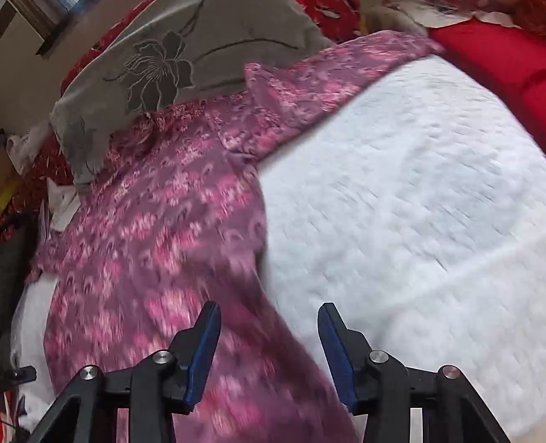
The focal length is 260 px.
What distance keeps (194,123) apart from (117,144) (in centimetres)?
17.9

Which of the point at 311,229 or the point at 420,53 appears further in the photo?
the point at 420,53

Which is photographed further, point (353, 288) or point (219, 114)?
point (219, 114)

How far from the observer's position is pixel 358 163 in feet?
0.766

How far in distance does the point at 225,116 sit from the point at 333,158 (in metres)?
0.222

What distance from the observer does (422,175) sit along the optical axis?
0.200m

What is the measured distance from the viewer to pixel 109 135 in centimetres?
45.2

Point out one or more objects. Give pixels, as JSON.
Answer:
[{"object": "pink-and-purple patterned garment", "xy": [160, 238]}]

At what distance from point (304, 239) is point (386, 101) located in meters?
0.195

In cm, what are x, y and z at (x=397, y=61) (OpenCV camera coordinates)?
(18.7, -24.4, 29.8)

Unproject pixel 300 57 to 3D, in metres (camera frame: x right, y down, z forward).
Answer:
(0.053, -0.306, 0.406)

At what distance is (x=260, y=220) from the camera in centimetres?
24.4

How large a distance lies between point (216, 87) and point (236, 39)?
0.333 ft

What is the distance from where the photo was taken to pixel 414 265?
16.9 centimetres

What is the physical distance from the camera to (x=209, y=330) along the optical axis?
0.093 metres

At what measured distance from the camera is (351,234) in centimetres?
20.3

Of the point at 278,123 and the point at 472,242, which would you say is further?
the point at 278,123

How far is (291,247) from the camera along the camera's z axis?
220 mm
